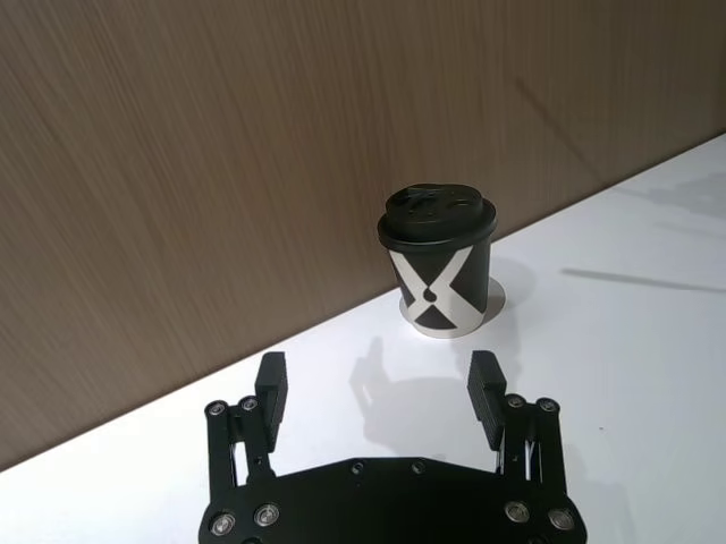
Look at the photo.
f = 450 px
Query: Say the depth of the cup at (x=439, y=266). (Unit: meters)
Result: I'd estimate 0.314 m.
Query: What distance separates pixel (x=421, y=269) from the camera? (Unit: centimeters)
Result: 32.0 cm.
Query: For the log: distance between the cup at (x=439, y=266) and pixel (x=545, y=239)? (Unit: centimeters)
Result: 20.1 cm or so.
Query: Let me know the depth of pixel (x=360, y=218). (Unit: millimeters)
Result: Looks like 400 mm.
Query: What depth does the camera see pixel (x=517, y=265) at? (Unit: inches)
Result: Estimated at 16.9 in.
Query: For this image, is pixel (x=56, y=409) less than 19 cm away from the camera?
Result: No.
